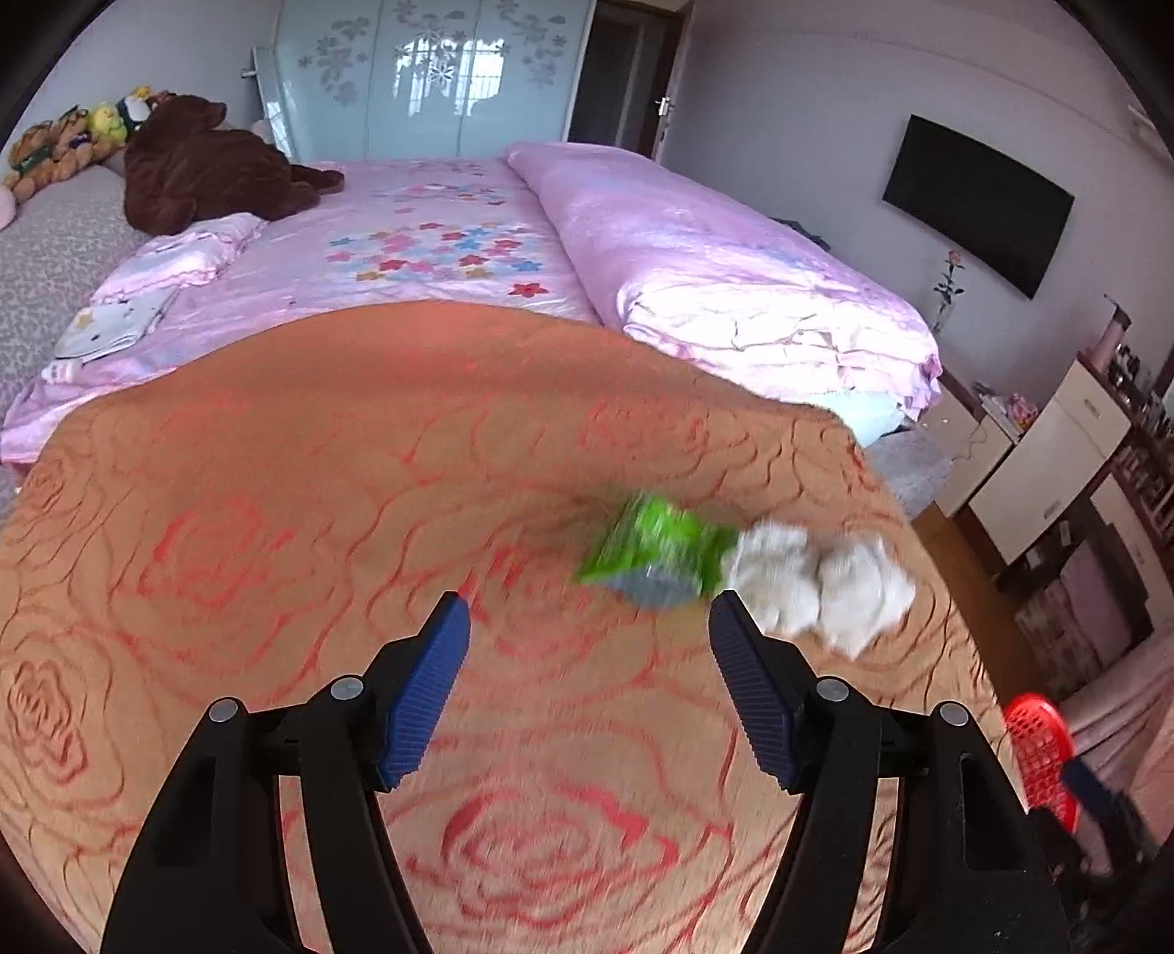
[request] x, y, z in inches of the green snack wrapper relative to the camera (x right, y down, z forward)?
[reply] (1.1, 0.9, 6.4)
